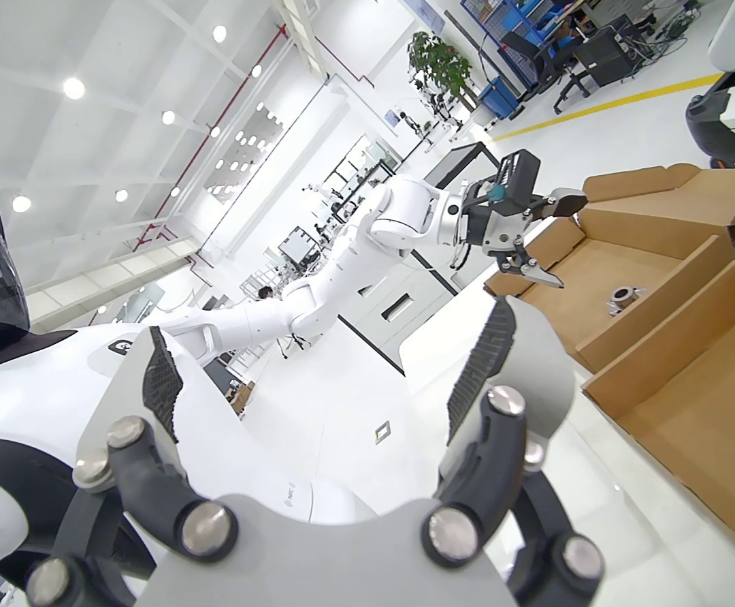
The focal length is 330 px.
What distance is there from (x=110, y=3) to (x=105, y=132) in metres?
1.416

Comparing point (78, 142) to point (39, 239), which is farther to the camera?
point (39, 239)

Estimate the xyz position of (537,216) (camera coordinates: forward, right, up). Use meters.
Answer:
(0.460, 0.226, 0.117)

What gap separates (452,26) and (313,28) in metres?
2.423

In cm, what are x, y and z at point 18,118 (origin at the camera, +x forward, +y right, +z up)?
(266.6, -338.1, 181.2)

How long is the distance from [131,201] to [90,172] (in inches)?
38.00

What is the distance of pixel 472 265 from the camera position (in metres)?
1.117

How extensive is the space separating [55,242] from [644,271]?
578.2cm

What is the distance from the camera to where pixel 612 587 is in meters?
0.283

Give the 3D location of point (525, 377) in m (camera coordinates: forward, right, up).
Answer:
(0.080, 0.037, -0.018)

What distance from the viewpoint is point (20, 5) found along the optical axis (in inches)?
82.54

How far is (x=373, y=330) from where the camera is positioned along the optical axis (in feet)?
3.876

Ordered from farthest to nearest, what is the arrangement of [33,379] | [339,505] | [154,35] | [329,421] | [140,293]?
1. [140,293]
2. [154,35]
3. [329,421]
4. [339,505]
5. [33,379]

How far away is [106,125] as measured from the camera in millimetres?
3549

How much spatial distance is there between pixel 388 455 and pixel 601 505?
1598mm

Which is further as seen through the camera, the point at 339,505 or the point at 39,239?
the point at 39,239

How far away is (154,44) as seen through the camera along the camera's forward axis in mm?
3398

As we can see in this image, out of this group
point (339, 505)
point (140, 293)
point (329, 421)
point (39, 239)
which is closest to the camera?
point (339, 505)

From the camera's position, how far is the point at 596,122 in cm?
278.3

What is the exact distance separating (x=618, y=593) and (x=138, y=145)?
5.687m

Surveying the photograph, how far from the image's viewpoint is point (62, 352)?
1.126 ft

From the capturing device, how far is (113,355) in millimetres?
357

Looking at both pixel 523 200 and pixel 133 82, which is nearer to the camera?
pixel 523 200
